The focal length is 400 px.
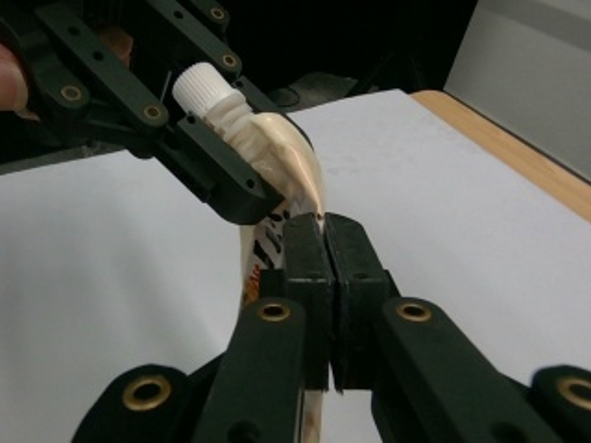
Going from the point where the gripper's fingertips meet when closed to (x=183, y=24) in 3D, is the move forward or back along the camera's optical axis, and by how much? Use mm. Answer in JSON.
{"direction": "forward", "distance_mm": 33}

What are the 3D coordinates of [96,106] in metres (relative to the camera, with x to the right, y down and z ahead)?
(-0.061, -0.035, 0.121)

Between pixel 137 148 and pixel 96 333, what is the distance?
0.198 m

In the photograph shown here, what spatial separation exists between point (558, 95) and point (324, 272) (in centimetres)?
155.3

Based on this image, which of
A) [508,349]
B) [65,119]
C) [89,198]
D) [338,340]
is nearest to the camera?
[338,340]

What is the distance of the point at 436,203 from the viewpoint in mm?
394

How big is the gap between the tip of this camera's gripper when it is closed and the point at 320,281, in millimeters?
36

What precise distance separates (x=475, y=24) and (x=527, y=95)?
0.310 metres

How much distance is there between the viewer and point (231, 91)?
0.457ft

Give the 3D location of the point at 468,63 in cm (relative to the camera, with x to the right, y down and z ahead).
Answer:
(64.5, -59.0, 151.0)

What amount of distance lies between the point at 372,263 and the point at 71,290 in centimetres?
29.0

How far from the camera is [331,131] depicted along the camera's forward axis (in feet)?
1.557

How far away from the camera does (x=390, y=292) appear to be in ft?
0.261

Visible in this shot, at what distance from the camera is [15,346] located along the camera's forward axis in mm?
266

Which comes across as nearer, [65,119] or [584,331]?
[65,119]

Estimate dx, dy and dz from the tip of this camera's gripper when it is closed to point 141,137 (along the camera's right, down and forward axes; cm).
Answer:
(-5.5, -3.3, 1.4)

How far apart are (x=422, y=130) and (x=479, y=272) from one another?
0.702ft

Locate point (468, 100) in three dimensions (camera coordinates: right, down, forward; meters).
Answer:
(0.669, -0.469, 1.568)

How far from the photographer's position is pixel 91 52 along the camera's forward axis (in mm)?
122

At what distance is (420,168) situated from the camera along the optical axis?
0.433 m

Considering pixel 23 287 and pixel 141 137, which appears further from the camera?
pixel 23 287

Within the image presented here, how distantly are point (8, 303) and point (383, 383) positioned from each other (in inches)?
12.45

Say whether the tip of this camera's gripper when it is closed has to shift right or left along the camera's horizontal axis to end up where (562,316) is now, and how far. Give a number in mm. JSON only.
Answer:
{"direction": "right", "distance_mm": 198}

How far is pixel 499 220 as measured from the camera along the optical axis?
38.2 centimetres

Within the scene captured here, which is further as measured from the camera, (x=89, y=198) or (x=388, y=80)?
(x=388, y=80)

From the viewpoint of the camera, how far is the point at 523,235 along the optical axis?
369 millimetres

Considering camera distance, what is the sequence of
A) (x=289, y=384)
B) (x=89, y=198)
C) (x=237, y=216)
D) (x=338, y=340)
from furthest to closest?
(x=89, y=198) → (x=237, y=216) → (x=338, y=340) → (x=289, y=384)
